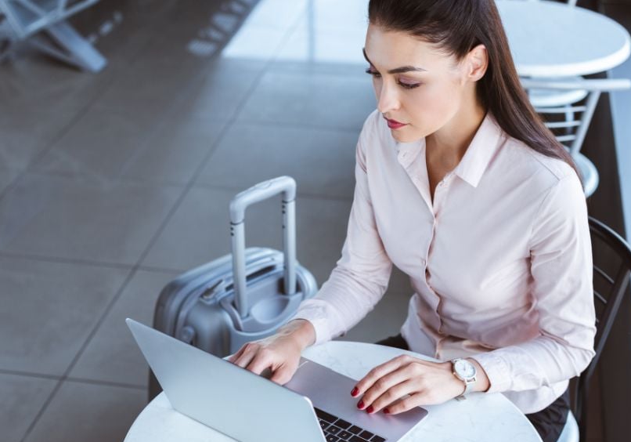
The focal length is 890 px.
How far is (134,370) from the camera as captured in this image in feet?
8.87

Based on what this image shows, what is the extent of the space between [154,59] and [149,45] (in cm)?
23

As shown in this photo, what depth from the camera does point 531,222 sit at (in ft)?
4.83

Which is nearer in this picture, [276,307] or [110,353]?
[276,307]

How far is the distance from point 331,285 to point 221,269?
50 cm

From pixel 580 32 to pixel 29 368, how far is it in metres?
2.14

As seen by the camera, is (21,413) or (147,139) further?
(147,139)

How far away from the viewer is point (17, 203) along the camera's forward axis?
3573 mm

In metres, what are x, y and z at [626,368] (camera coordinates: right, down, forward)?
(0.79, 0.37, 2.24)

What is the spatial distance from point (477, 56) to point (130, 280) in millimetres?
1961

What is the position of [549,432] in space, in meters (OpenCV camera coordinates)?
(0.44, 0.40, 1.67)

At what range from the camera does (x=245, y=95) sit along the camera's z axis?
4.52m

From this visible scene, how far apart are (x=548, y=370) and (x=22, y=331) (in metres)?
1.91

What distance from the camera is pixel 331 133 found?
13.5 feet

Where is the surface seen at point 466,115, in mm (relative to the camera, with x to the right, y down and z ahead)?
(259, -180, 1521)

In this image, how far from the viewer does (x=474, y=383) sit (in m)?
1.42

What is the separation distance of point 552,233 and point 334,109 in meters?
2.98

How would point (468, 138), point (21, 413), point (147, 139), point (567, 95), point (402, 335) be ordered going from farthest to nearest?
1. point (147, 139)
2. point (567, 95)
3. point (21, 413)
4. point (402, 335)
5. point (468, 138)

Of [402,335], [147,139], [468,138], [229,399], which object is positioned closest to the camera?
[229,399]

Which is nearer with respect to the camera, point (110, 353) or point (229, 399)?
point (229, 399)

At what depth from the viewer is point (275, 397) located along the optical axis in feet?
3.76

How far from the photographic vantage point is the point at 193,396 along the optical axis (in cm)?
133

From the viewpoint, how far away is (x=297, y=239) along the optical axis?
3.33m
